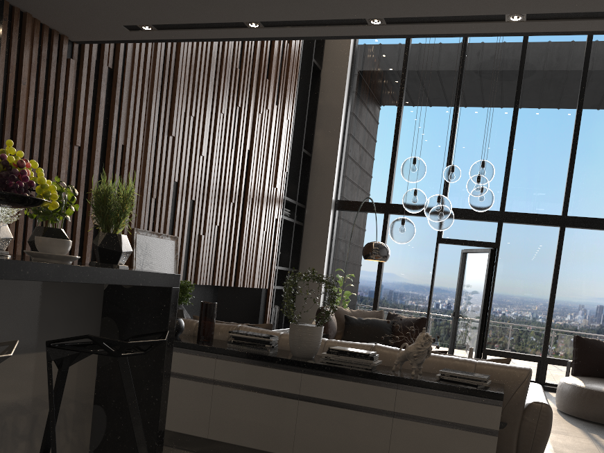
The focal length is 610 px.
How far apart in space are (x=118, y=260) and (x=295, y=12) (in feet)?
6.67

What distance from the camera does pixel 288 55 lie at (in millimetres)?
8310

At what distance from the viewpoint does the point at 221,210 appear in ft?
22.2

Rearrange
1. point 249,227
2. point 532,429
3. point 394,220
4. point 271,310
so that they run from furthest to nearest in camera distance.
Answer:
point 271,310 → point 249,227 → point 394,220 → point 532,429

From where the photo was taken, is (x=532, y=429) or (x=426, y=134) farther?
(x=426, y=134)

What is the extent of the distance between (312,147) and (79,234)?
5.86 meters

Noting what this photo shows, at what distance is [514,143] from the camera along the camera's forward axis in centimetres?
929

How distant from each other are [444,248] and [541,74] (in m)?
17.8

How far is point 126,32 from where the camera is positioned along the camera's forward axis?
418cm

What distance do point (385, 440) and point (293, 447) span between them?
1.86 ft

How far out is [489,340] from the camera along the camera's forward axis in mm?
9026

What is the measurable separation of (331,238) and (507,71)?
3581 mm

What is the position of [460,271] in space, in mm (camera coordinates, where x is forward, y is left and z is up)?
(9892, -2583, -736)

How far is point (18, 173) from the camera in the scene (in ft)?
6.11

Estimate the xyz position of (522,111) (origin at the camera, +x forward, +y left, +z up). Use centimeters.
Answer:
(932, -324, 166)

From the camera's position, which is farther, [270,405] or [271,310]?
[271,310]

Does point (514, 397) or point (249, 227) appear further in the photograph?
point (249, 227)

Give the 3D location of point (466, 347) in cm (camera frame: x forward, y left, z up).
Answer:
(941, -259, -189)

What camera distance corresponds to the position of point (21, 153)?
1968 mm

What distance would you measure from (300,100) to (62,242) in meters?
8.16

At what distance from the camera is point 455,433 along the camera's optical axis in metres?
3.23

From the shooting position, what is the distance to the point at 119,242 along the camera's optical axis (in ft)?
7.01

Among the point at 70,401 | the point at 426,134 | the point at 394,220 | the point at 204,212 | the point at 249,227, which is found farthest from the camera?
the point at 426,134
